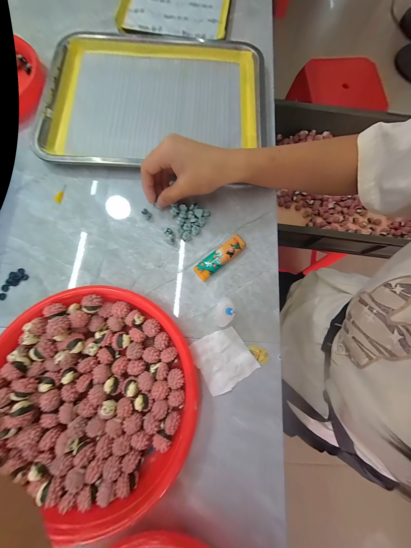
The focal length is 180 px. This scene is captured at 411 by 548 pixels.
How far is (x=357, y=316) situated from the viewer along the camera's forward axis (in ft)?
0.748

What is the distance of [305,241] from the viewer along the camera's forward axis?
1.793 ft

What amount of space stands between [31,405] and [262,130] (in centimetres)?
46.0

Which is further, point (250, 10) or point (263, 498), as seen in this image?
point (250, 10)

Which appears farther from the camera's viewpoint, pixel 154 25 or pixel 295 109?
pixel 295 109

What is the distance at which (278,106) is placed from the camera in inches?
21.04

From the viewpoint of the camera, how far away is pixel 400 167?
0.661 ft

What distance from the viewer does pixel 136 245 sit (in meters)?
0.257

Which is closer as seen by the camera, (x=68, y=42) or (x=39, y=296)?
(x=39, y=296)

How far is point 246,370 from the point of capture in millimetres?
223

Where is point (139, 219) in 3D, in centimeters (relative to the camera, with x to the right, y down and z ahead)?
(-9.6, -8.0, 26.5)

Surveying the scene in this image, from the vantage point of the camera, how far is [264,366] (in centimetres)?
22.6

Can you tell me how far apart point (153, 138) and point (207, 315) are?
0.994 ft

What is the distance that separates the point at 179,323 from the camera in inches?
9.30

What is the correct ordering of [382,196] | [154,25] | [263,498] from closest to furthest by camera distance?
[263,498] < [382,196] < [154,25]

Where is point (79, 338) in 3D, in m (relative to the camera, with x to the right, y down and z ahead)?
(-0.143, 0.073, 0.207)

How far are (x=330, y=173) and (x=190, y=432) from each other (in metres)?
0.351

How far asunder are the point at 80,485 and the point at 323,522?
0.278m

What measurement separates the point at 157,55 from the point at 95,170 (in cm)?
24.9

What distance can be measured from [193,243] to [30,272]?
8.83 inches

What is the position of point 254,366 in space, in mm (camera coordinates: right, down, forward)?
(61, 115, 225)

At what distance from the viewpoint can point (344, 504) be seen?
0.753ft

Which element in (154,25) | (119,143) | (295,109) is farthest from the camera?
(295,109)
